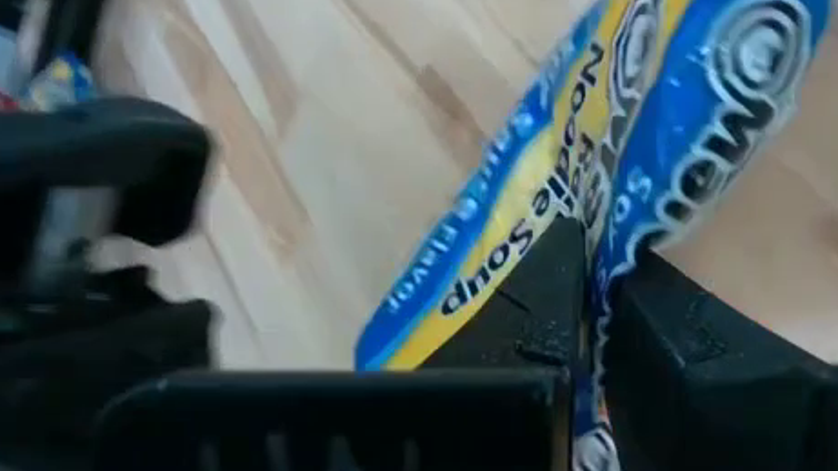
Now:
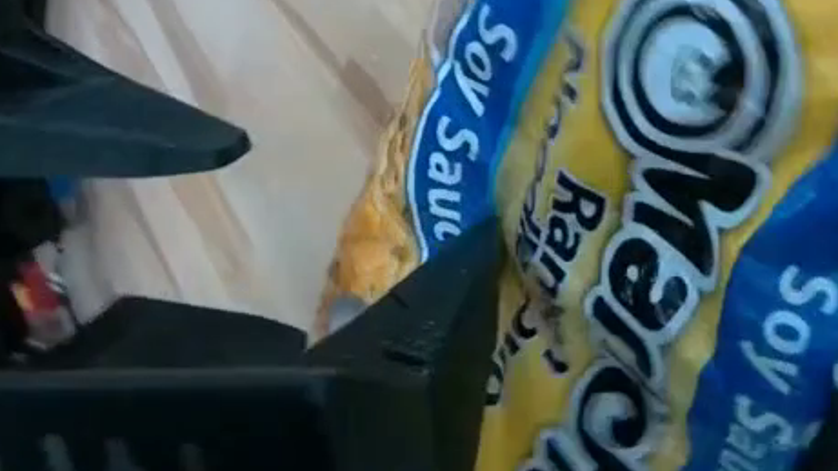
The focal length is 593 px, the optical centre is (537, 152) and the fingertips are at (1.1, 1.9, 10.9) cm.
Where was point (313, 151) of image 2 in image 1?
[384, 141]
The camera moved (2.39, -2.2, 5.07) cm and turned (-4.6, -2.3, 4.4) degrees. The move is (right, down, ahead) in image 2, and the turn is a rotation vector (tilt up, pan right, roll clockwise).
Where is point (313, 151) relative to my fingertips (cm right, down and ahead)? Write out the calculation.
Same point in image 1: (384, 141)
Lens distortion: small
Without the rotation = (384, 141) rotated by (4.6, 2.3, -4.4) degrees = (406, 104)
Shift in x = 406 - 313 = 93 px
Pixels from centre = 406 - 537 = -131 px
Depth = (focal length * move right - pixels from centre * move ahead) / shift = (593 * 2.39 - (-131) * 5.07) / 93 = (1417.27 - (-664.17)) / 93 = 2081.44 / 93 = 22.4 cm
Right of the camera = (x - centre x) * depth / focal length = (313 - 537) * 22.4 / 593 = -8.5 cm
Down from the camera = (y - centre y) * depth / focal length = (151 - 152) * 22.4 / 593 = 0.0 cm
Offset = (right, down, depth) - fingertips = (-8.5, 0.0, 22.4) - (1.1, 1.9, 10.9) = (-9.6, -1.9, 11.5) cm
Between the fingers? no
